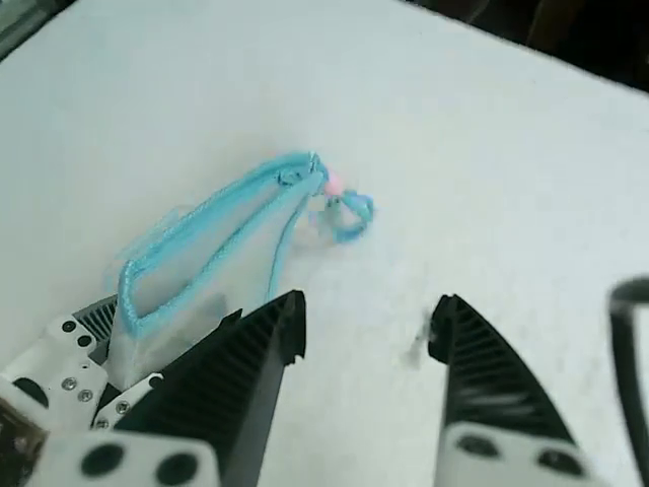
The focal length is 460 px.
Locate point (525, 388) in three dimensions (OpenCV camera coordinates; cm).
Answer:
(3.9, 2.9, 9.4)

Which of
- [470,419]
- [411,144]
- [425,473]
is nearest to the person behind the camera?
[470,419]

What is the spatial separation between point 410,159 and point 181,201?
22.4 cm

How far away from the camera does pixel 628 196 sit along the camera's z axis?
1.279ft

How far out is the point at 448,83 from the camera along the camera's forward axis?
0.47 m

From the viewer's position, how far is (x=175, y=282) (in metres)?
0.41

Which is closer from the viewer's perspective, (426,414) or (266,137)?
(426,414)

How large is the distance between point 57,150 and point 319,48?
0.997 ft

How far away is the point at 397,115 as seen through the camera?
17.96 inches

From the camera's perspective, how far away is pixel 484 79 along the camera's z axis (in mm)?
463

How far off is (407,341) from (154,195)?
280mm

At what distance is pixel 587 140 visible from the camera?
0.42m

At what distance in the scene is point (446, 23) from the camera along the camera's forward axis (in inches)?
19.83

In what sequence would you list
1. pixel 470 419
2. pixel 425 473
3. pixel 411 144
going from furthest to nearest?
1. pixel 411 144
2. pixel 425 473
3. pixel 470 419

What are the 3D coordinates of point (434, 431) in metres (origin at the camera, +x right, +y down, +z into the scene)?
(0.072, 0.136, 0.332)

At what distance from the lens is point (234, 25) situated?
543 millimetres

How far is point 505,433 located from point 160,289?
37.4 centimetres

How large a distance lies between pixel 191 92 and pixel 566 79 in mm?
388

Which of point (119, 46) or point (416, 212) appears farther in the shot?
point (119, 46)

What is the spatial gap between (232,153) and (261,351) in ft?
1.24

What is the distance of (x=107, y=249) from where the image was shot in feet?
1.41

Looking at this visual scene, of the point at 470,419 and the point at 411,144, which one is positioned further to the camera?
the point at 411,144

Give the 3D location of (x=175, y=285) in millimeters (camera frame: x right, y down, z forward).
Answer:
(-140, 37, 405)
